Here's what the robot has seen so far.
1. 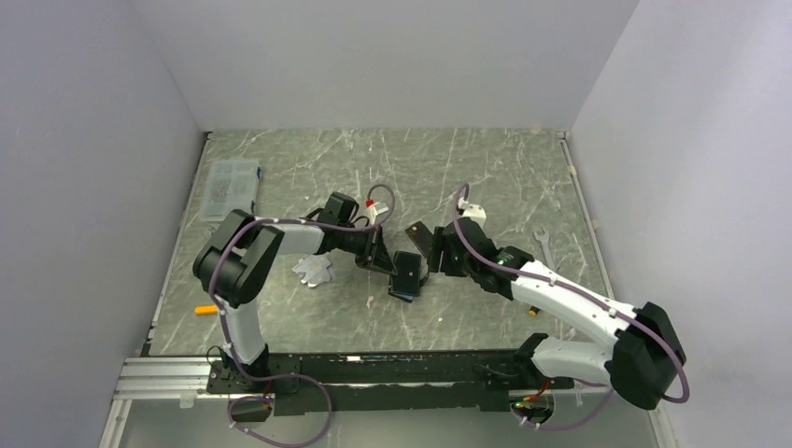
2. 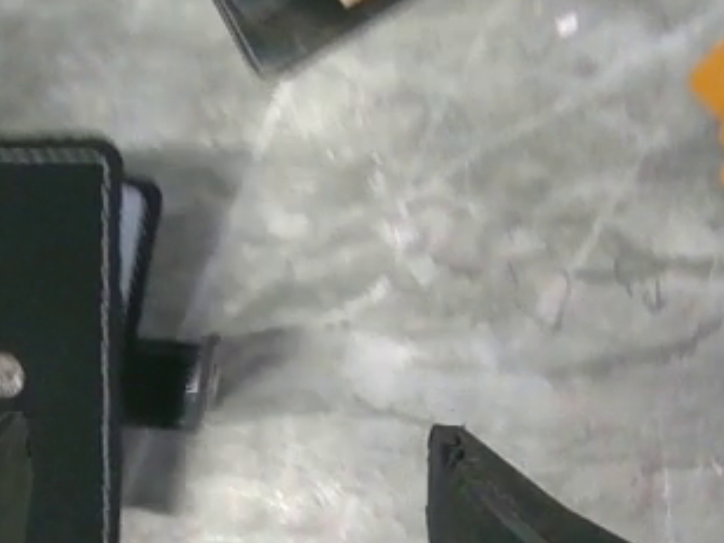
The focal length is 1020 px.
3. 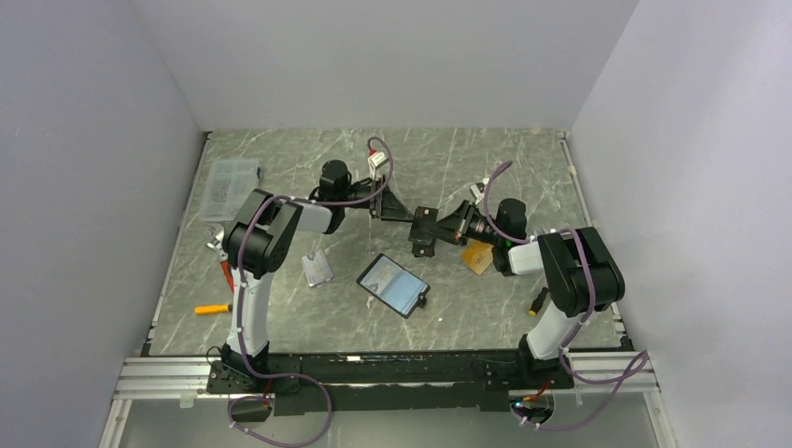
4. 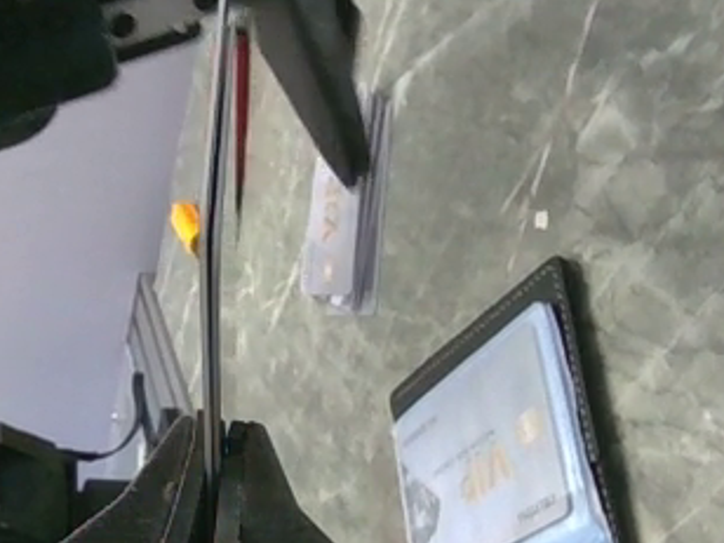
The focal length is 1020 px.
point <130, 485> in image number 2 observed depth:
252 mm.
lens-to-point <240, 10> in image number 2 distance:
229 mm.
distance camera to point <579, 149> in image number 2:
222 mm.
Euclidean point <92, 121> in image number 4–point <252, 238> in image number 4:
276 mm.
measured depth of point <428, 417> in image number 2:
235 mm.
